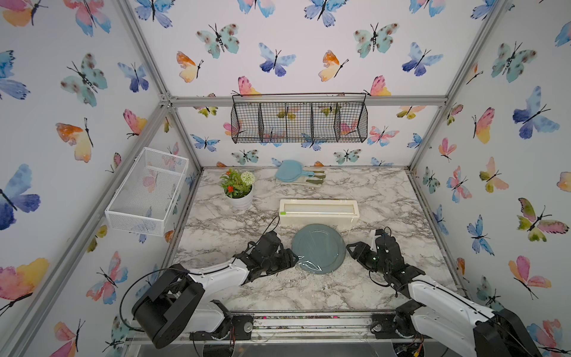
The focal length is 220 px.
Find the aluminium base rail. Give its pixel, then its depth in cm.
(290, 326), 76.7 cm
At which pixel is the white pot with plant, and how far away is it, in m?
(238, 188), 0.949 m
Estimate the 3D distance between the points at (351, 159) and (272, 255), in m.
0.748
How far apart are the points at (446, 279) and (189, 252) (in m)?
1.026
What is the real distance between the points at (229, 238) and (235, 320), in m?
0.320
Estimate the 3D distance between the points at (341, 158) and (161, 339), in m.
1.066
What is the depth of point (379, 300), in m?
0.813
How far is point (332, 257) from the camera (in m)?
0.904
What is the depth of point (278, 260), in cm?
76.9
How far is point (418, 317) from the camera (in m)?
0.631
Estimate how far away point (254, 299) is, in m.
0.814
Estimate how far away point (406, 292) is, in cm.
61.6
